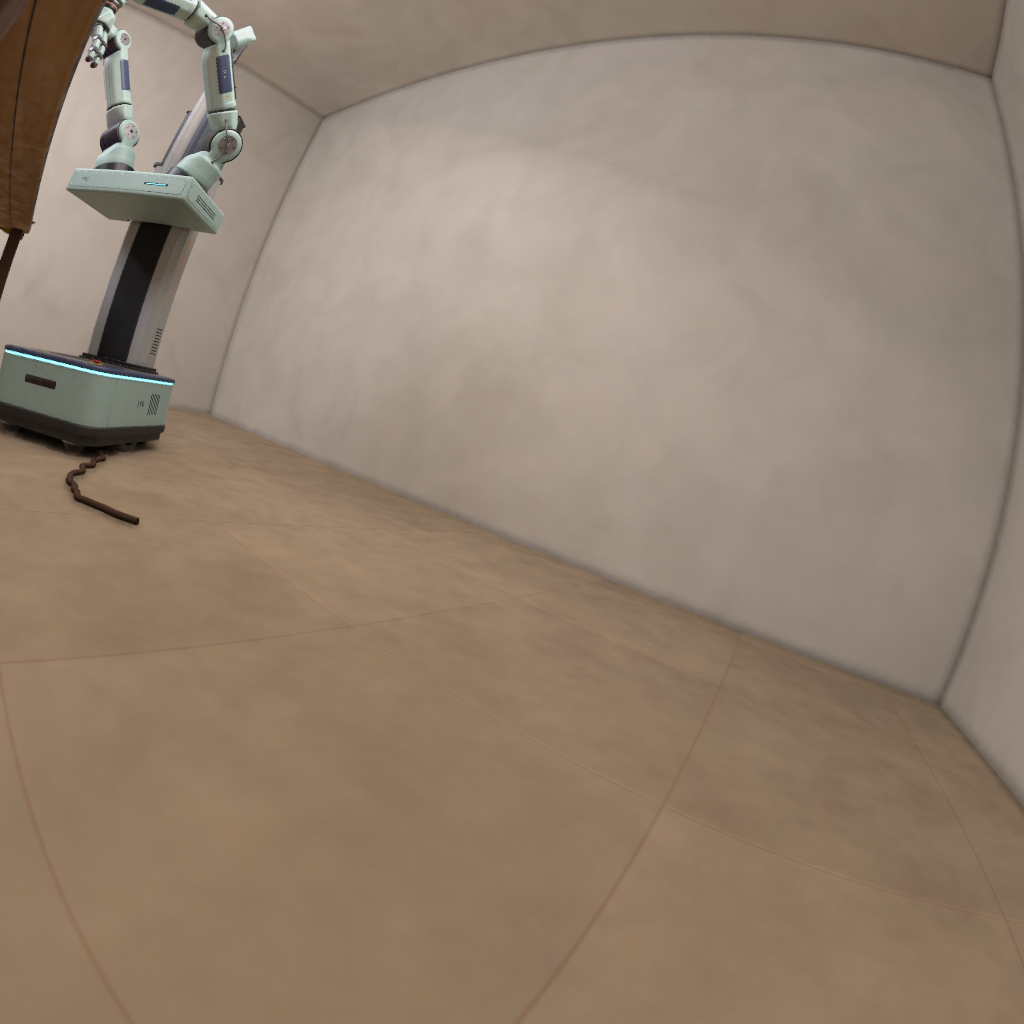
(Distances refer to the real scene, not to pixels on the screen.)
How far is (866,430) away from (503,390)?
1357 millimetres

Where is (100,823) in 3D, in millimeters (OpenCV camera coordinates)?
(-284, 215, 212)

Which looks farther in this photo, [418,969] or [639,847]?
[639,847]

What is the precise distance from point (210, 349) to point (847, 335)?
3869 millimetres

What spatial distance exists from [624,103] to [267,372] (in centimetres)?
260.8

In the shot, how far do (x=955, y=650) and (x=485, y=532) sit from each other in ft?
5.72

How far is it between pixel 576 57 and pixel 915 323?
2.17 meters

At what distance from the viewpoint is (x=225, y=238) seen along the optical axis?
286.7cm

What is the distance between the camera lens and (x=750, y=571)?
145.7 cm

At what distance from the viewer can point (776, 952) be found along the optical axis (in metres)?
0.25

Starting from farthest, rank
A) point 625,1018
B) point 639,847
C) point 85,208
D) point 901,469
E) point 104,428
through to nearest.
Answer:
point 85,208, point 901,469, point 104,428, point 639,847, point 625,1018

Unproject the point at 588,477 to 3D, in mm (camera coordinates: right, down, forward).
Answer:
(273, -123, 1760)

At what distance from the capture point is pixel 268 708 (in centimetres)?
44.0

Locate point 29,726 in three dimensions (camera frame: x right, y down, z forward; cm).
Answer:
(-39.8, 17.7, 24.5)

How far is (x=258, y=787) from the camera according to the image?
0.33 meters

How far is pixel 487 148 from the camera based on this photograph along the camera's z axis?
2103mm

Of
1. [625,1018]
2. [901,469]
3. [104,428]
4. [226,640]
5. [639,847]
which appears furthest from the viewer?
[901,469]

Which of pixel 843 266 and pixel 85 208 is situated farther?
pixel 85 208

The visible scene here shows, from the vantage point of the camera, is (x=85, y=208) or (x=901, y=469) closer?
(x=901, y=469)

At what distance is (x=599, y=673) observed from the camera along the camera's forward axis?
820mm

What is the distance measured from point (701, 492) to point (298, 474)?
5.054ft

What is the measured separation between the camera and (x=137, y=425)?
4.142 feet

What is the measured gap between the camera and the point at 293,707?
18.09 inches
